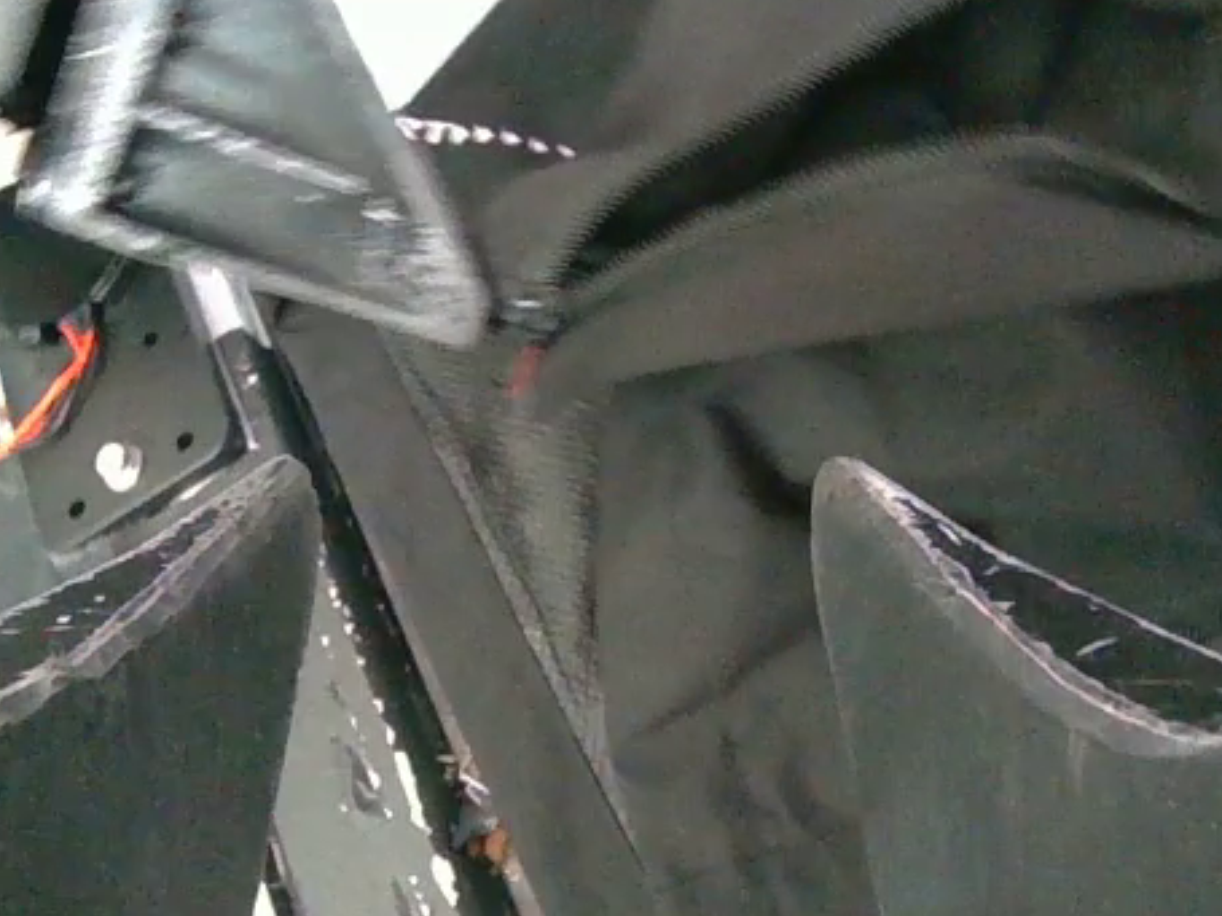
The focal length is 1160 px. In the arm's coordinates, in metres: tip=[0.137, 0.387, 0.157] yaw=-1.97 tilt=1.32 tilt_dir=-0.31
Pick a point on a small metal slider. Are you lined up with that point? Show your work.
Small metal slider: at (519, 315)
Going straight down, the gripper lands at: (766, 658)
Gap right in the picture ~ -0.031 m
Gap up in the picture ~ 0.058 m
Picture right, in the arm's axes = (cos(yaw), sin(yaw)) = (cos(-1.97), sin(-1.97)) = (-0.389, -0.921)
Picture up, in the arm's axes = (-sin(yaw), cos(yaw)) = (0.921, -0.389)
Move = gap right * picture right + gap up * picture up = -0.031 * (-0.389, -0.921) + 0.058 * (0.921, -0.389) = (0.065, 0.006) m
New position = tip + move = (0.137, 0.387) + (0.065, 0.006) = (0.202, 0.393) m
Distance to move = sqrt(0.065**2 + 0.006**2) = 0.065 m
Lined up (within 0.02 m)? 0.065 >= 0.02, so no
